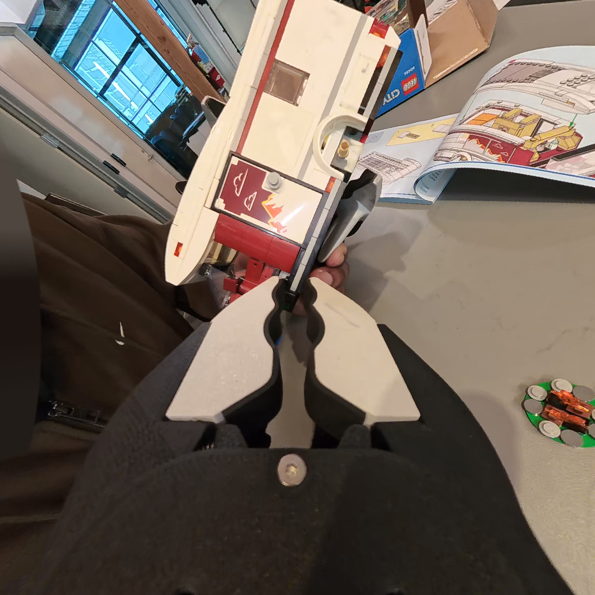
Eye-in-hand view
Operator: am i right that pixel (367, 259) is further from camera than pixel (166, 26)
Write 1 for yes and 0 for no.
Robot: 0
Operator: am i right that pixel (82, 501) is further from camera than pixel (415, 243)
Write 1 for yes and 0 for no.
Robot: 0
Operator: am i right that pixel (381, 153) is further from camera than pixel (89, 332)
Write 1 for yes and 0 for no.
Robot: 1
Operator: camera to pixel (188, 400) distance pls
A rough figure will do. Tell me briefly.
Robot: Close to 7 centimetres.
